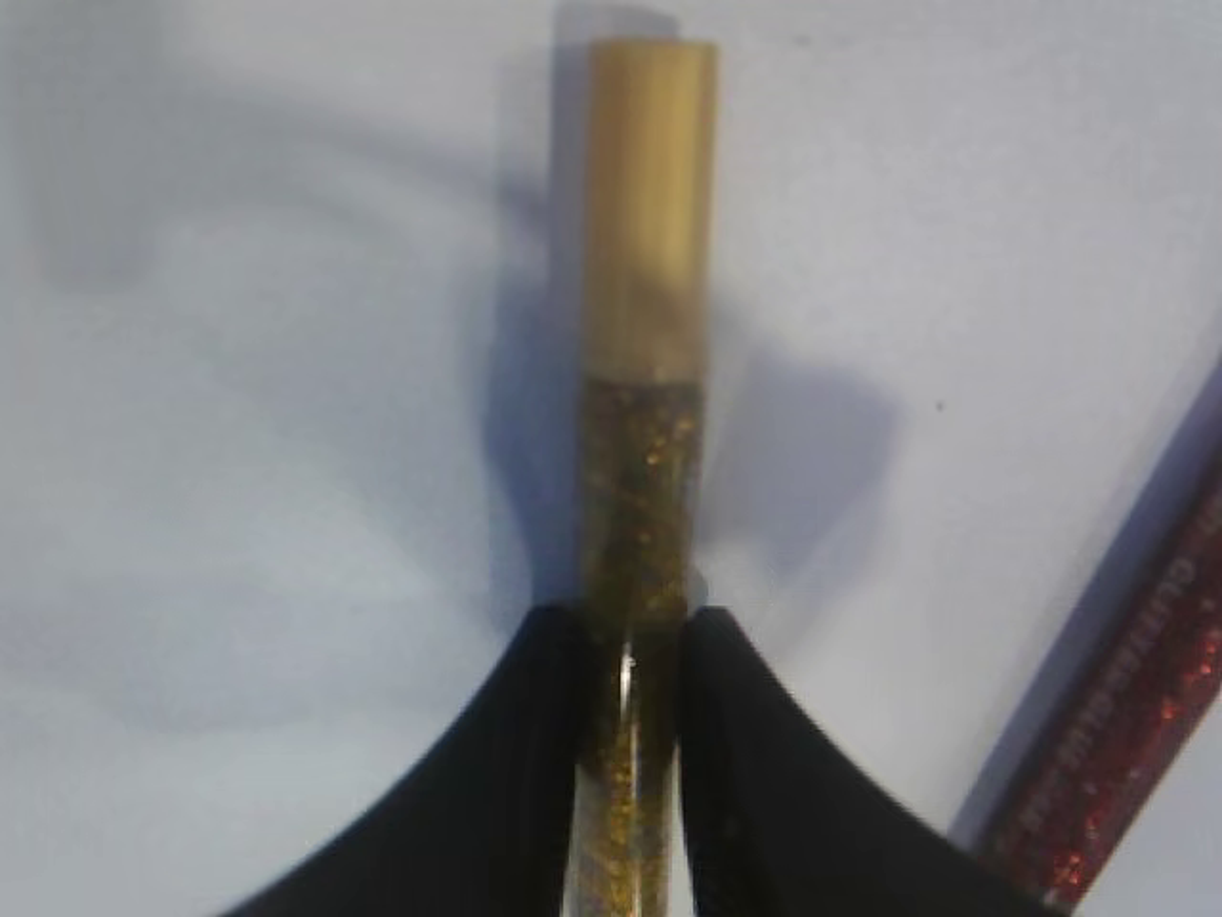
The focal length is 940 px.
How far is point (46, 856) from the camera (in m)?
0.129
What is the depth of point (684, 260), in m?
0.099
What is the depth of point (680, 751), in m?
0.112
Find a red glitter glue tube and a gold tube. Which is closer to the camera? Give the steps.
Red glitter glue tube: at (1125, 726), depth ≈ 12.6 cm
Gold tube: at (650, 287), depth ≈ 9.9 cm
Comparison: 9.9 < 12.6
Closer: gold tube
